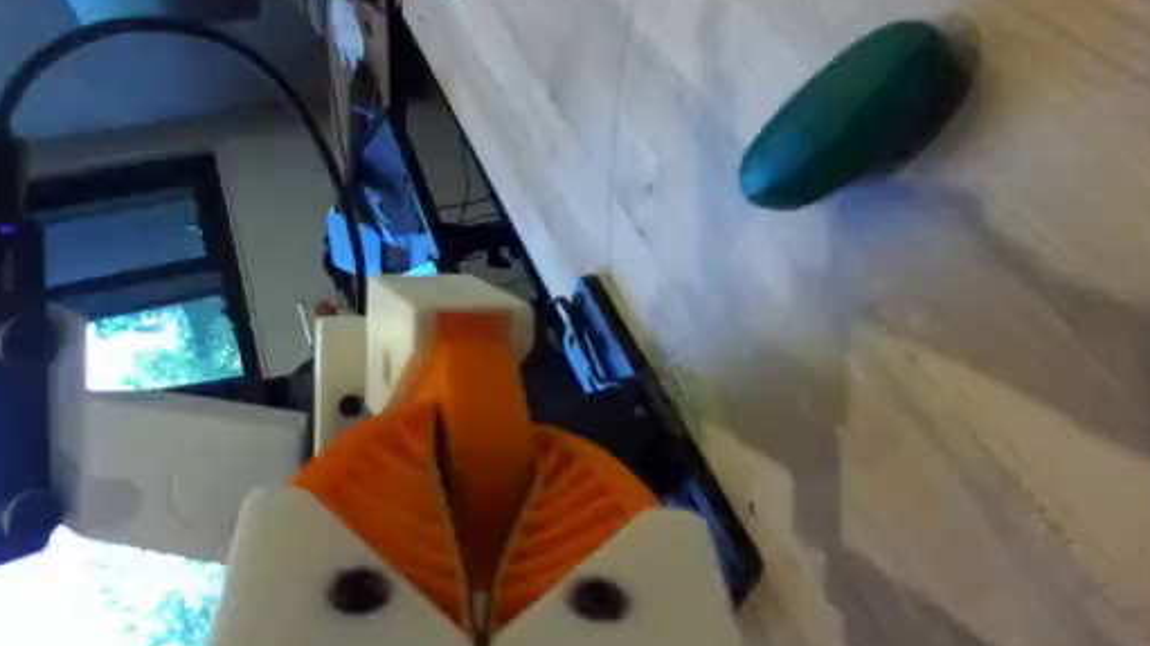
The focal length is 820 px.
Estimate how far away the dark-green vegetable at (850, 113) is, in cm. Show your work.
Actual span ≈ 3.8 cm
Edges: (817, 74), (896, 167)
Span in pixels = √((896 − 817)² + (167 − 74)²) = 122 px
Depth = focal length × actual span ÷ span in pixels = 820 × 3.8 ÷ 122 = 25.5 cm
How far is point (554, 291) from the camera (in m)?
0.581
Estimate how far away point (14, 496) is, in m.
0.291
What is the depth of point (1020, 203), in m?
0.219
